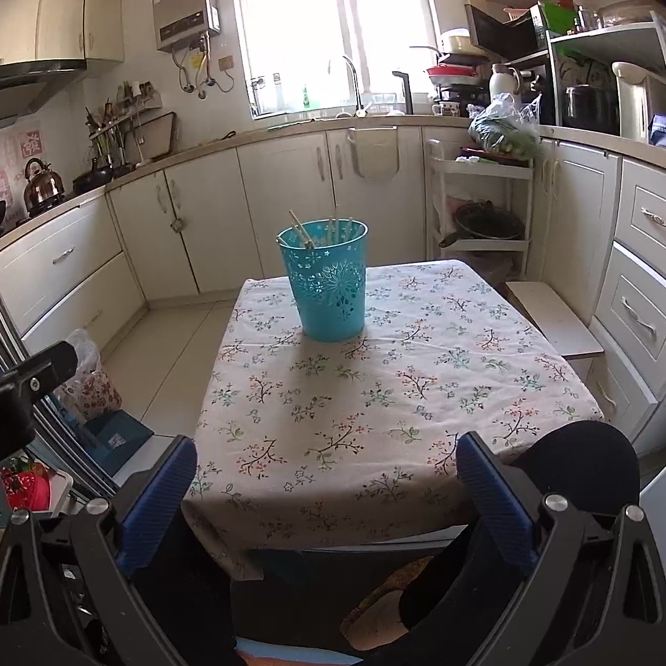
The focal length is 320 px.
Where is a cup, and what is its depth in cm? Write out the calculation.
Location: (330, 292)
Edge pixels: (289, 280), (365, 280)
Apparent size = 365 - 289 = 76 px
Physical size ~ 10.6 cm
Depth = focal length * physical size / apparent size = 320 * 10.6 / 76 = 44.6 cm
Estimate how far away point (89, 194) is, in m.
1.074
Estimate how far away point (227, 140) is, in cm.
106.4
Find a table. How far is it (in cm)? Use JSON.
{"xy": [379, 417], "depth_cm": 35.8}
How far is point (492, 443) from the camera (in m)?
0.295
